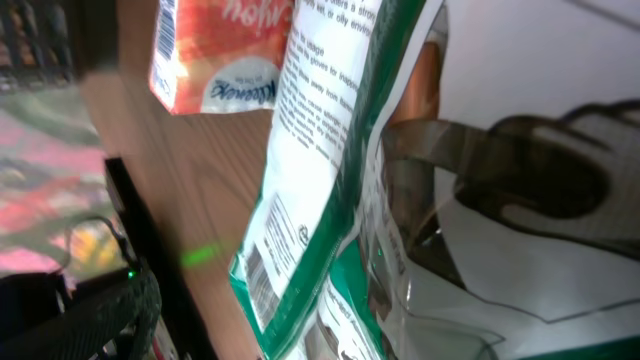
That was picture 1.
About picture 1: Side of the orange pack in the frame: left.
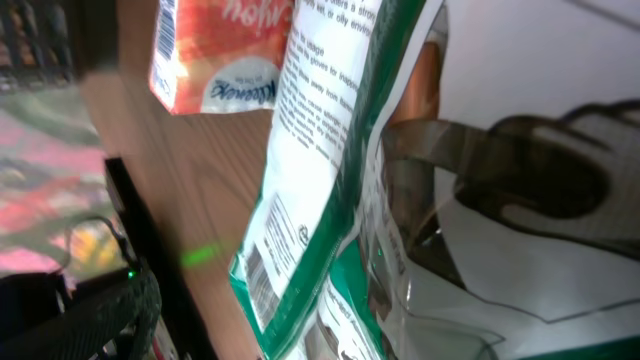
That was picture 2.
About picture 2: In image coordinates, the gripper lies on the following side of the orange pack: right.
